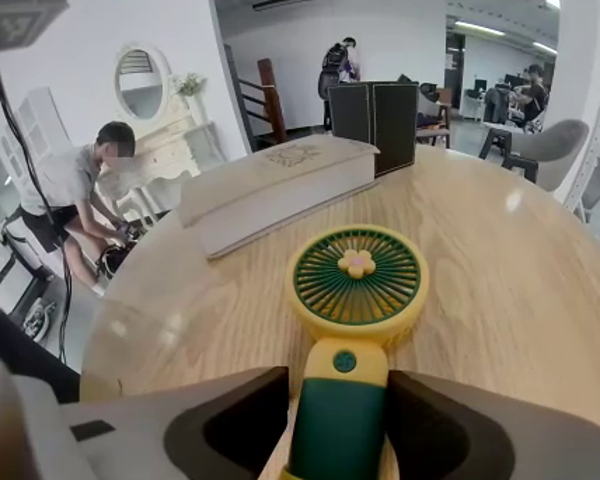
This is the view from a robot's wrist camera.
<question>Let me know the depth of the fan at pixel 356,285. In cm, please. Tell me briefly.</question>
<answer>9.9 centimetres from the camera.</answer>
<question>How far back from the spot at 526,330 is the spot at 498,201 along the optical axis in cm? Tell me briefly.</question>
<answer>The spot at 498,201 is farther by 10.8 centimetres.</answer>
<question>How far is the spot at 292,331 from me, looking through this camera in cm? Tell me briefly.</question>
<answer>Maybe 13.0 centimetres.</answer>
